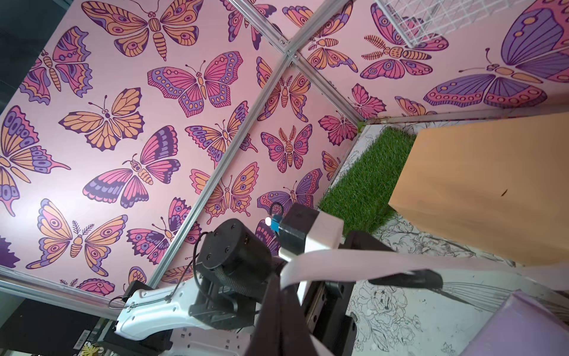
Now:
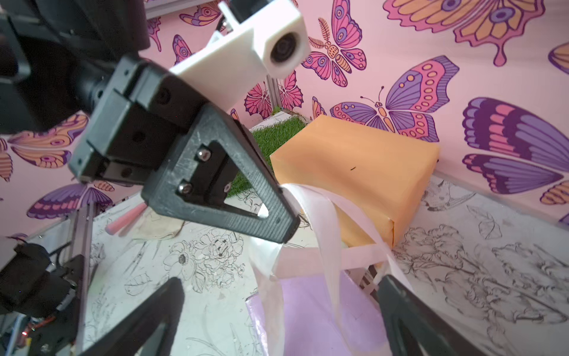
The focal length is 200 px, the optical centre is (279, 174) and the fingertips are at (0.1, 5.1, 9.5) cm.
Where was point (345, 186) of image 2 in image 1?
[505, 212]
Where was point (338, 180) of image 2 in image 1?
[492, 207]
